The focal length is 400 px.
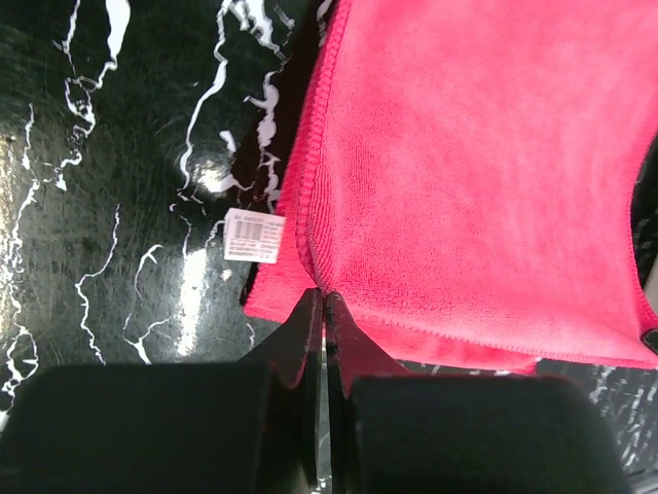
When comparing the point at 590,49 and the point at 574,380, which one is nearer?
the point at 590,49

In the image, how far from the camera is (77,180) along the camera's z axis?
0.556ft

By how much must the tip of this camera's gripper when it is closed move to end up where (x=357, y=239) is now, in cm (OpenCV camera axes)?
(1.3, -2.4, 2.4)

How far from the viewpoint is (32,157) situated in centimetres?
16.0

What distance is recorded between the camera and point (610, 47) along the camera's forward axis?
0.25 metres

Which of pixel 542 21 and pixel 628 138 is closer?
pixel 542 21

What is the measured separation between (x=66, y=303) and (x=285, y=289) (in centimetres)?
10.3

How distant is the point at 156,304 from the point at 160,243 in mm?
32

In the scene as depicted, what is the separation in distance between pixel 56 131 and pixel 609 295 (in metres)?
0.34

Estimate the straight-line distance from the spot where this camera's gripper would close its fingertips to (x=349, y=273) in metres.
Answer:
0.02

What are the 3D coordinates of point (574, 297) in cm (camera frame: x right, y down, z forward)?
(15.7, 3.0, 25.7)

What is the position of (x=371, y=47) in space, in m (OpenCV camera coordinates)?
(0.019, -0.093, 0.182)

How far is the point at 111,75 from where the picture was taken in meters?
0.16

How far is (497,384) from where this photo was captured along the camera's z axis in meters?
0.03

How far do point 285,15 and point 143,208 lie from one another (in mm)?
112

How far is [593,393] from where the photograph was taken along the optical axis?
44.3cm

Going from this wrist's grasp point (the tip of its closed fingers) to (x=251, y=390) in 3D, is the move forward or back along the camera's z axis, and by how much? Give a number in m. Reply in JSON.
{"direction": "back", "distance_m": 0.113}

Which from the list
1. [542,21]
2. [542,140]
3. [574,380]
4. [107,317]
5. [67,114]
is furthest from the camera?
[574,380]

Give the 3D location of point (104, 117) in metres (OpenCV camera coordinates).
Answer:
(-0.095, -0.056, 0.167)

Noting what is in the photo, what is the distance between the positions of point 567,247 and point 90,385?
0.925 feet

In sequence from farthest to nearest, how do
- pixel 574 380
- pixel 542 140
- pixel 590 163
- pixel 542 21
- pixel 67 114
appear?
1. pixel 574 380
2. pixel 590 163
3. pixel 542 140
4. pixel 542 21
5. pixel 67 114

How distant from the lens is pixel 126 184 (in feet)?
0.59

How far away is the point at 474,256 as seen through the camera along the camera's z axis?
0.686 feet

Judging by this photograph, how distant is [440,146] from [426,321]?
0.09 meters

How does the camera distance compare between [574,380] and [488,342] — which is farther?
[574,380]

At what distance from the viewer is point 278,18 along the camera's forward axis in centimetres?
18.6

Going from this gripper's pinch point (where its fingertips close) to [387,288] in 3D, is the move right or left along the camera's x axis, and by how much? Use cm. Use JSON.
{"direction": "right", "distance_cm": 2.7}
